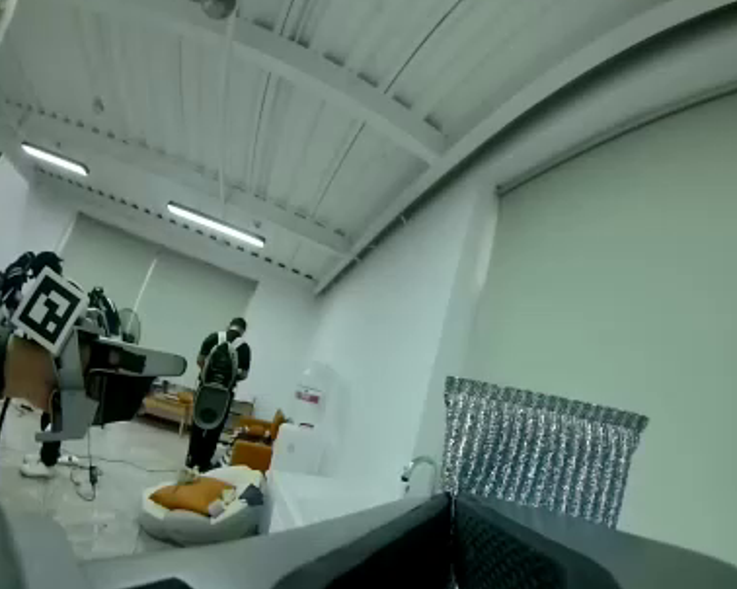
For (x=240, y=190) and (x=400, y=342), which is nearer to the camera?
(x=400, y=342)

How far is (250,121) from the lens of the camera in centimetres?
233.1

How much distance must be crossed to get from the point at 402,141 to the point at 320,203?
145.9cm

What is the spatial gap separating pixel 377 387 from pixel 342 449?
1.828 ft

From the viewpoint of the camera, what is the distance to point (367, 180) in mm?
2564

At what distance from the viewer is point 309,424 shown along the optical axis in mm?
2122

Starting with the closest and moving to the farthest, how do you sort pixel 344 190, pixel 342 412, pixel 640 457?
pixel 640 457, pixel 342 412, pixel 344 190

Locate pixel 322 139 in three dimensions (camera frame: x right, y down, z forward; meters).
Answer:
(-0.390, -1.196, 2.309)

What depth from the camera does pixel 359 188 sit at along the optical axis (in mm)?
2686

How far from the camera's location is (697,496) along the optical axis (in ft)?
0.936

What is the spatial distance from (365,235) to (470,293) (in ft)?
5.769

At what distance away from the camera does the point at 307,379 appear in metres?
2.244

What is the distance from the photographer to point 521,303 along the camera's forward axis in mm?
1138

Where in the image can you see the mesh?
[539, 449]

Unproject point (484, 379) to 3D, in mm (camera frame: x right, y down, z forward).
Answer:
(479, 352, 1135)

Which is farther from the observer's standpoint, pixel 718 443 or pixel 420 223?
pixel 420 223

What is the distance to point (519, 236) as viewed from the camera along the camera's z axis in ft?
4.431

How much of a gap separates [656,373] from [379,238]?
2.844 m
